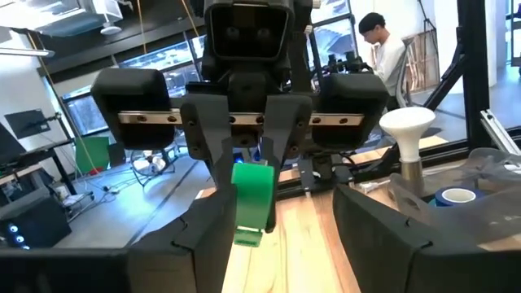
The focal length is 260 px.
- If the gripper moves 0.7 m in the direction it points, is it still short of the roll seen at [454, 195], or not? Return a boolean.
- False
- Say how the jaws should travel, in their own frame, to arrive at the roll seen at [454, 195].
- Right: 29.5 cm / down: 15.6 cm / forward: 27.0 cm
